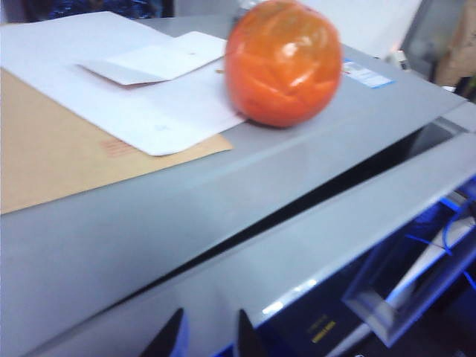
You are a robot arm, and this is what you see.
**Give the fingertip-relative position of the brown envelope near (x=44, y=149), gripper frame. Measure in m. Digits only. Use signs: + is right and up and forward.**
[-0.091, +0.010, +0.090]

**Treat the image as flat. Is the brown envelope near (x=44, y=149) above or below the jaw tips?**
above

